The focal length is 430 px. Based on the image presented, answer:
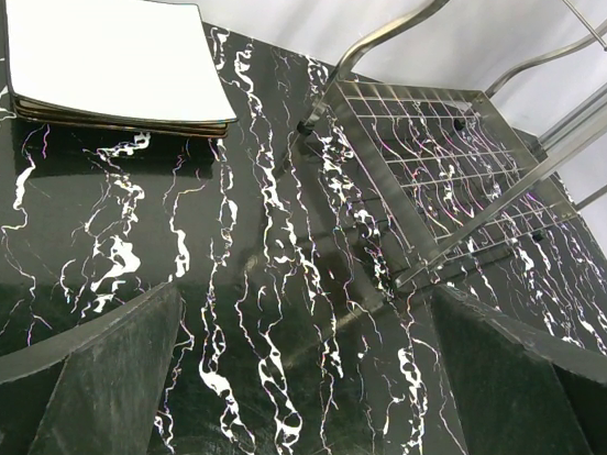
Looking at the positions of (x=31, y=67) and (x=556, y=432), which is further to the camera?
(x=31, y=67)

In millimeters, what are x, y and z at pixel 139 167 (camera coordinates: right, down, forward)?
(-173, -63, 457)

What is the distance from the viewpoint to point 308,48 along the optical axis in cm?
71.4

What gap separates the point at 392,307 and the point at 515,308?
0.741 feet

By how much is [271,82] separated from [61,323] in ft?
1.446

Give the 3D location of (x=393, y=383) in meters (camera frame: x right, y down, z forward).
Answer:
(0.096, 0.166, 0.450)

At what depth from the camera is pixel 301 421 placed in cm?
38.5

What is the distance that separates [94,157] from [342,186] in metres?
0.303

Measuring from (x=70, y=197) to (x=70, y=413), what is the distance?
14.79 inches

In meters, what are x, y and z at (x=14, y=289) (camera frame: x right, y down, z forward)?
(-0.229, 0.049, 0.342)

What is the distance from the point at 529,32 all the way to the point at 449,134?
8.53 inches

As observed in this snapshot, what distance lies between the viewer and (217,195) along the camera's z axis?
0.483m

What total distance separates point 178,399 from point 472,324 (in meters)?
0.304

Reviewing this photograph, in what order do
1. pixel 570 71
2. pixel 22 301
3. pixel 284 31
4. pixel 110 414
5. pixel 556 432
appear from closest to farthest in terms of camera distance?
pixel 556 432, pixel 110 414, pixel 22 301, pixel 284 31, pixel 570 71

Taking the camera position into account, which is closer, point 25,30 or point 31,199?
point 31,199

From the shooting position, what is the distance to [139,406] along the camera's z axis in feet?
0.359

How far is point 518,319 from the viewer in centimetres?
59.9

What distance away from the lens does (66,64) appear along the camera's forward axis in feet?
1.405

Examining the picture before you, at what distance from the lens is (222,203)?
480mm

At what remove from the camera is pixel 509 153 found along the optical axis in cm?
76.1

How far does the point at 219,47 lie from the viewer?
2.069ft

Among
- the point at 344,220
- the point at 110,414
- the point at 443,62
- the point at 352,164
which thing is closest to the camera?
the point at 110,414

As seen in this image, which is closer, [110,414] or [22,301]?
[110,414]
